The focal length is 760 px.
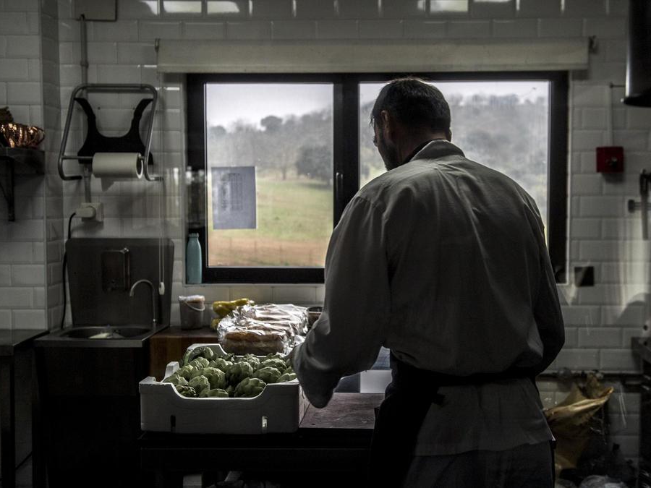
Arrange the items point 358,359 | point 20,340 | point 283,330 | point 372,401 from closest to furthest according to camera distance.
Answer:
point 358,359
point 372,401
point 283,330
point 20,340

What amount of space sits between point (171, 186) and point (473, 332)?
8.42 ft

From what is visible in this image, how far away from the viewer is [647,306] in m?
3.79

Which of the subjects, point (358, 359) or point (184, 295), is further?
point (184, 295)

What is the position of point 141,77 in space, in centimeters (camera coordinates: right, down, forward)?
(-94, -85, 394)

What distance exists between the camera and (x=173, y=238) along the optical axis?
13.2ft

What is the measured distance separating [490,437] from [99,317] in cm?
267

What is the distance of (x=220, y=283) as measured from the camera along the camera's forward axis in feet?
13.3

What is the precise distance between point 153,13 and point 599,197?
2.47 metres

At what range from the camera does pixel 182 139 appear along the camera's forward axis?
13.1 ft

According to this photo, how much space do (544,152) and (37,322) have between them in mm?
2716

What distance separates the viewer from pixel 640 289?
3797 mm

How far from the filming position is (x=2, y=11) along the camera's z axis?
3783mm

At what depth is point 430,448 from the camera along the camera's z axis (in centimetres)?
182

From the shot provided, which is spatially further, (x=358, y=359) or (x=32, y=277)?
(x=32, y=277)

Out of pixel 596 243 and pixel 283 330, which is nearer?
pixel 283 330

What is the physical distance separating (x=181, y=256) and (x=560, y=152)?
2047 mm

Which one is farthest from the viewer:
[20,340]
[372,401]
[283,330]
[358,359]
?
[20,340]

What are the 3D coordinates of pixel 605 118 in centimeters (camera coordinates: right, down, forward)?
(142, -64, 377)

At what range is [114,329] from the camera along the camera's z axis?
389 cm

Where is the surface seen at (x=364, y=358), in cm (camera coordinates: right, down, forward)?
(9, 27, 180)

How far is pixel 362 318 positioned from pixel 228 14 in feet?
8.50

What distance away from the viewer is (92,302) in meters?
3.97
